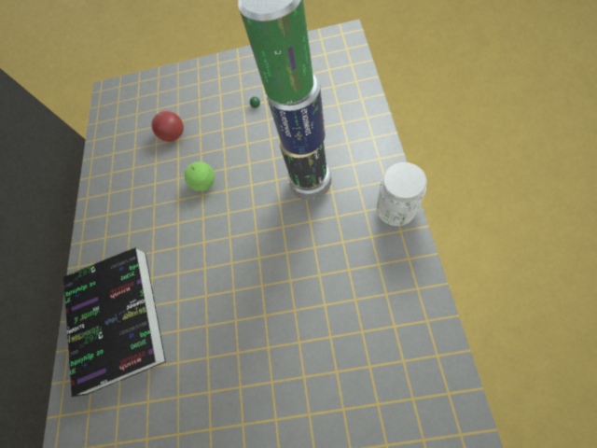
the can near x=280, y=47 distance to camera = 0.345 meters.
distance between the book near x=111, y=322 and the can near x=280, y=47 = 0.532 meters.
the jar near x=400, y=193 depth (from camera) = 0.513 meters.
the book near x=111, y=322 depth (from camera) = 0.581 meters.
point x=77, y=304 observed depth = 0.604 meters.
